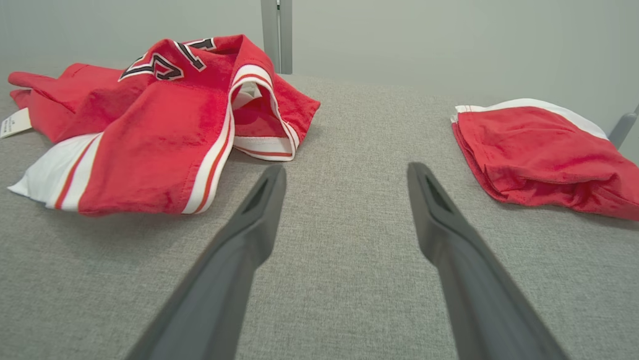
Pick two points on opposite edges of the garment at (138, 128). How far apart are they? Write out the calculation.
Real size ≈ 23.5 cm
Edges: (44, 134), (312, 118)
Apparent size = √((312 − 44)² + (134 − 118)²) = 268 px
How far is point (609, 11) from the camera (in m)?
0.691
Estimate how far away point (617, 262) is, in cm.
23.3
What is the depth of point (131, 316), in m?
0.178
